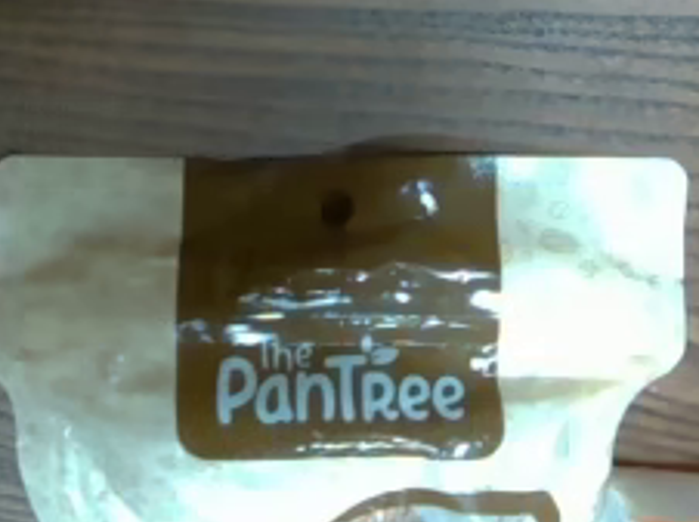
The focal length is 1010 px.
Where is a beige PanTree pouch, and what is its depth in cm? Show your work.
Location: (326, 347)
Edges: (20, 433), (613, 433)
Size in pixels = 613 - 20 = 593 px
True size ~ 13.4 cm
Depth = focal length * true size / size in pixels = 1010 * 13.4 / 593 = 22.8 cm
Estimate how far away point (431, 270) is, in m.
0.21
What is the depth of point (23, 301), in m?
0.22
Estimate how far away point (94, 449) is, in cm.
22.0
